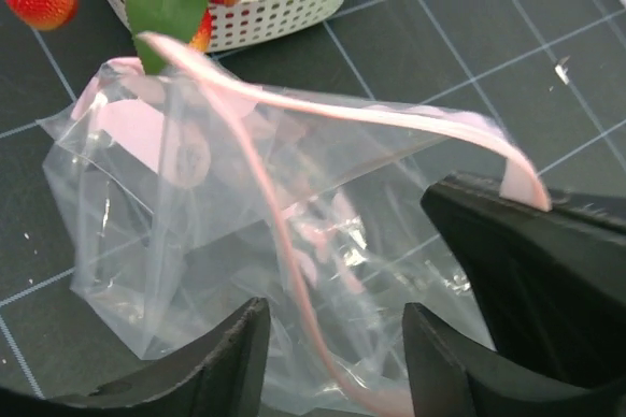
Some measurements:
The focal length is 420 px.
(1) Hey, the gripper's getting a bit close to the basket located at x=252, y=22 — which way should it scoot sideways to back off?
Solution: right
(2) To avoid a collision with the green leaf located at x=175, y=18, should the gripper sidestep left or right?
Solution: right
